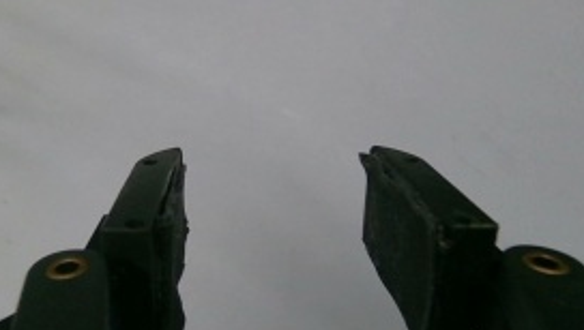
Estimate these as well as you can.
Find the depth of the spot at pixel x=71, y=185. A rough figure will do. 20 cm
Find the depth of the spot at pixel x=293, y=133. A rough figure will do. 22 cm
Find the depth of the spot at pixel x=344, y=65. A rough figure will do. 25 cm
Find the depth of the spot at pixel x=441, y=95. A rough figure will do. 24 cm
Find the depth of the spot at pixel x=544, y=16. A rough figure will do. 27 cm
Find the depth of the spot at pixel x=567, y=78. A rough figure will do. 25 cm
